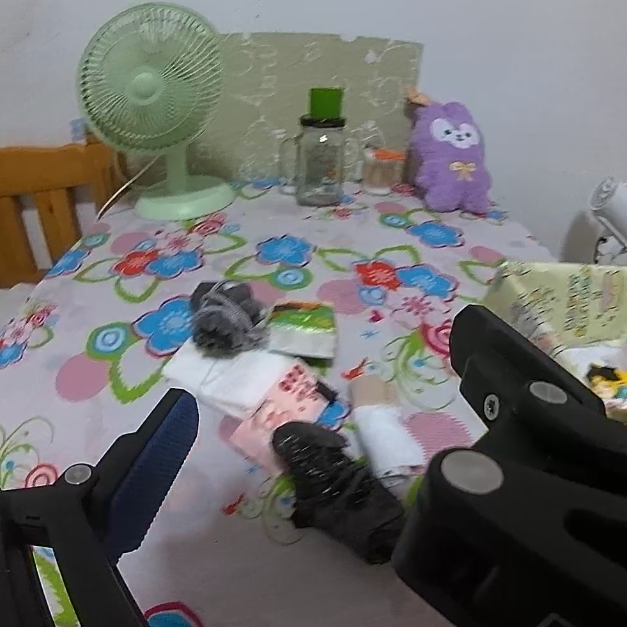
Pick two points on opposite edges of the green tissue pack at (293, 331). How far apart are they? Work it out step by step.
True size ≈ 5.3 cm
Opposite edges: (267, 330), (337, 334)
Size in pixels = √((337 − 267)² + (334 − 330)²) = 70 px
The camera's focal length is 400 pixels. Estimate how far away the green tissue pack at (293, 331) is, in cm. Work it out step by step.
Distance = focal length × true size ÷ size in pixels = 400 × 5.3 ÷ 70 = 30.3 cm
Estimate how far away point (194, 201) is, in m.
0.569
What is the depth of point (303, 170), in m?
0.593
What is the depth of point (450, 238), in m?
0.551
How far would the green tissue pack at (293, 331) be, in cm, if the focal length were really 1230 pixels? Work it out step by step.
Distance = focal length × true size ÷ size in pixels = 1230 × 5.3 ÷ 70 = 93.1 cm
